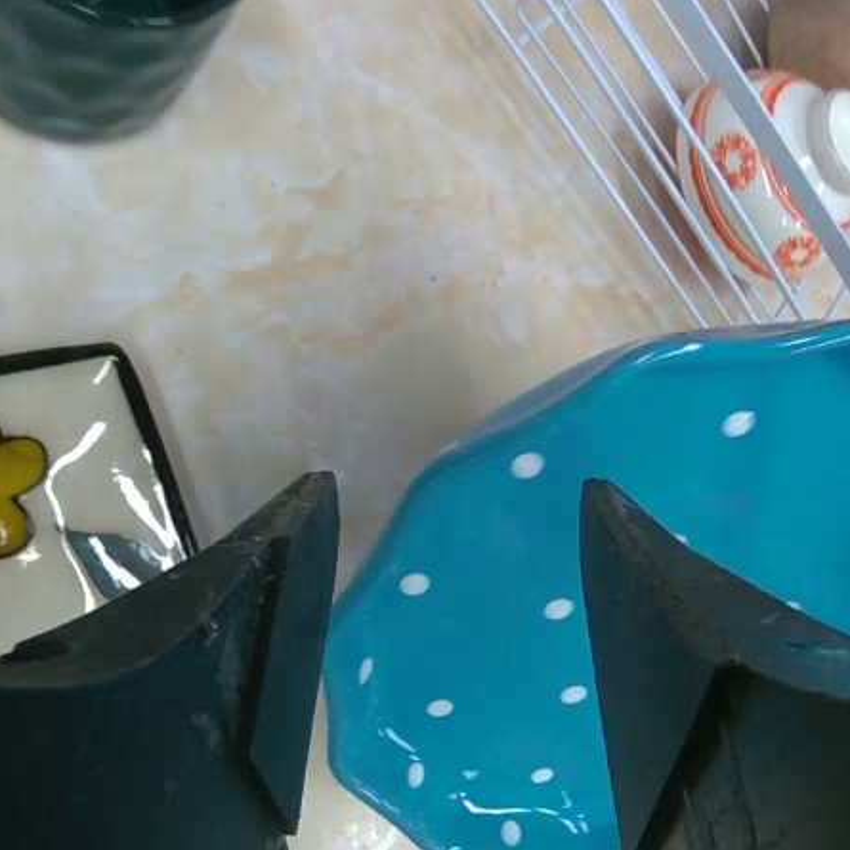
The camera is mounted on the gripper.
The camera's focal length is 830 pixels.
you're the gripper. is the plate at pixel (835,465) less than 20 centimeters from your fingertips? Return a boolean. true
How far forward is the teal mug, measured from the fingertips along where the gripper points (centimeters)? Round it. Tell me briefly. About 13 centimeters along the axis.
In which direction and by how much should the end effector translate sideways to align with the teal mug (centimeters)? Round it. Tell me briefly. Best guess: 10 centimeters to the left.
